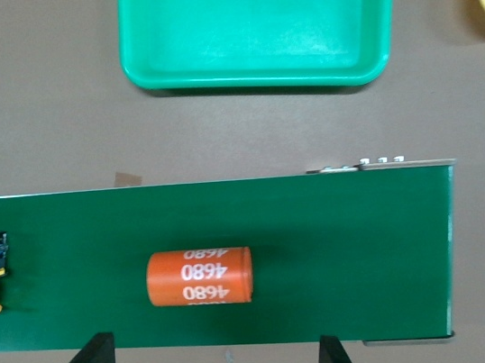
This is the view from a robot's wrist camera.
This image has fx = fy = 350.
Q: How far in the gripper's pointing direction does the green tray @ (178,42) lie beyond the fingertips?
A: 21.2 cm from the fingertips.
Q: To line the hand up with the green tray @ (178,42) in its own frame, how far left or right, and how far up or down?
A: It's 5.3 cm to the left and 21.3 cm up in the gripper's frame.
